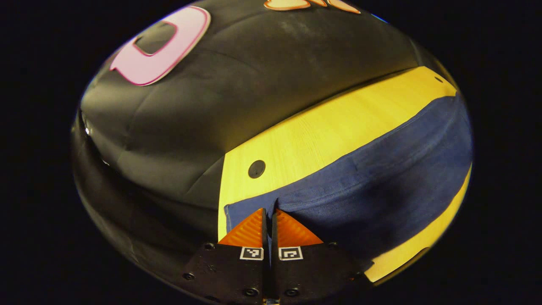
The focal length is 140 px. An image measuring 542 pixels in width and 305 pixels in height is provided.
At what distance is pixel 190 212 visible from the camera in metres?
0.54

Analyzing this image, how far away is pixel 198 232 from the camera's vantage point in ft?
1.58

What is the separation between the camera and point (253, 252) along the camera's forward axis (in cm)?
5.9

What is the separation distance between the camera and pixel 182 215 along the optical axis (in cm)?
48.6

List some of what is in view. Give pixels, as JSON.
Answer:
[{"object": "yellow wooden table", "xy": [321, 131]}, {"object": "dark blue jeans", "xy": [372, 178]}]

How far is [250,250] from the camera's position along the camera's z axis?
6.1cm

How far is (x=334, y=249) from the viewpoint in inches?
2.19
